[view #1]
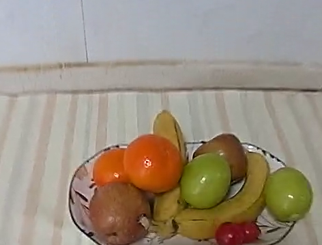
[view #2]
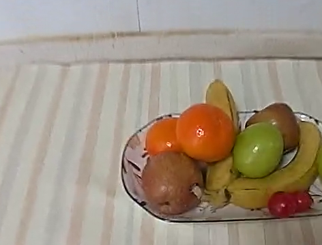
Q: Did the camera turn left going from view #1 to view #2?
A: yes
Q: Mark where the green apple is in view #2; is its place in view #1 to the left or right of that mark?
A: left
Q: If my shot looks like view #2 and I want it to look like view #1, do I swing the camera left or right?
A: right
